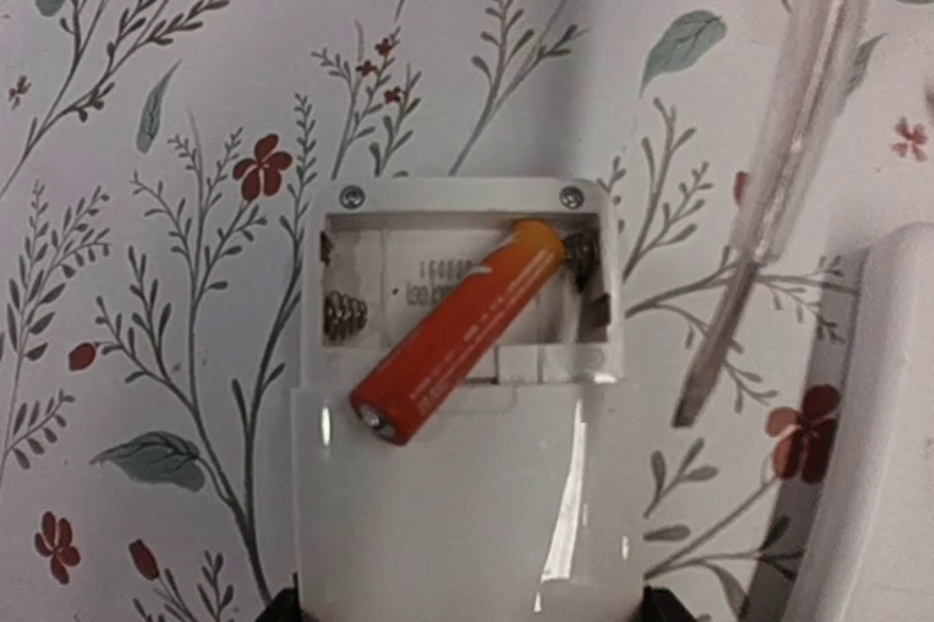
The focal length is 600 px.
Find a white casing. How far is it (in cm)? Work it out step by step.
Pixel: (467, 562)
Edges: (295, 462), (635, 462)
Span in pixels = 635 - 295 = 340 px
Real span ≈ 5.2 cm
Depth = focal length * real span / span in pixels = 600 * 5.2 / 340 = 9.2 cm
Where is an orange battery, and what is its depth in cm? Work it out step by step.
Pixel: (439, 351)
Edges: (370, 426), (557, 236)
Span in pixels = sqrt((557 - 370)^2 + (426 - 236)^2) = 267 px
Real span ≈ 4.1 cm
Depth = focal length * real span / span in pixels = 600 * 4.1 / 267 = 9.2 cm
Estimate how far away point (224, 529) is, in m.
0.111
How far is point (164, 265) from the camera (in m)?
0.121
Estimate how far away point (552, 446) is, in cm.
8.8
